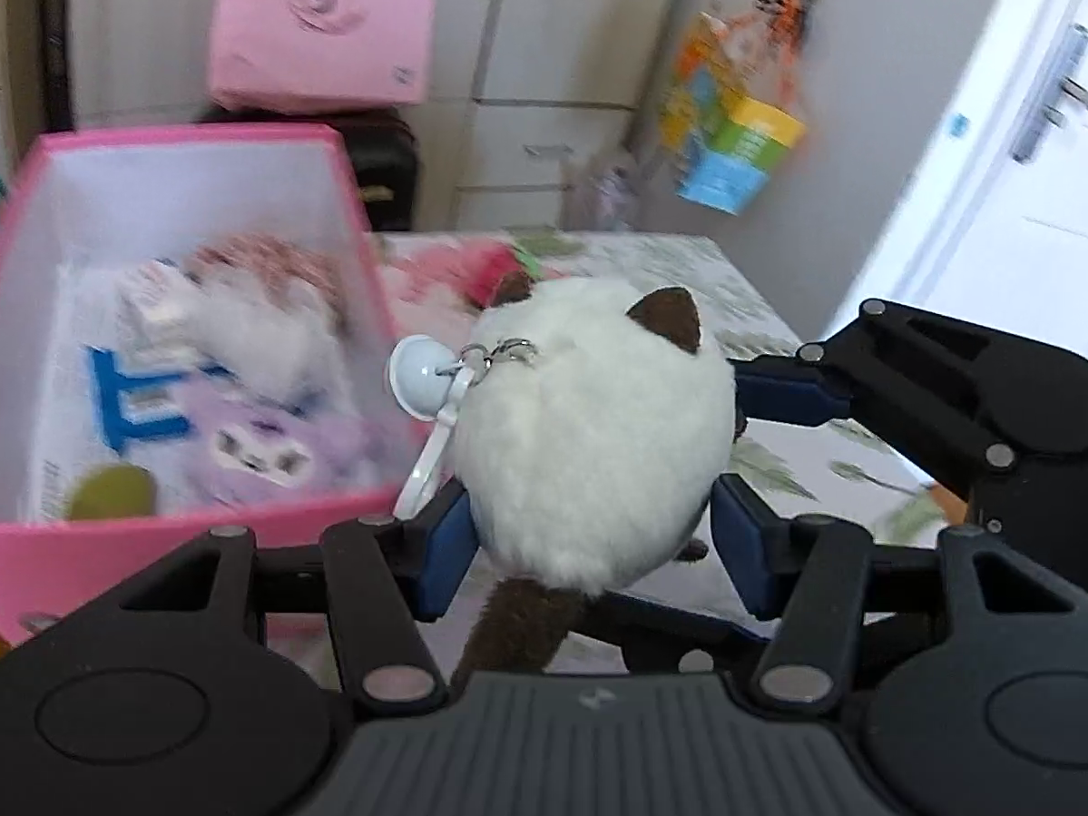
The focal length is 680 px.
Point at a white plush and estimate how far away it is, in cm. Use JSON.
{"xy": [593, 451], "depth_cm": 13.7}
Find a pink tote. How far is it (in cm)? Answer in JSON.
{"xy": [325, 13], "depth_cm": 79.6}
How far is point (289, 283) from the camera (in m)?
0.36
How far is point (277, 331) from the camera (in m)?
0.32
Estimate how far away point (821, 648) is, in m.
0.06
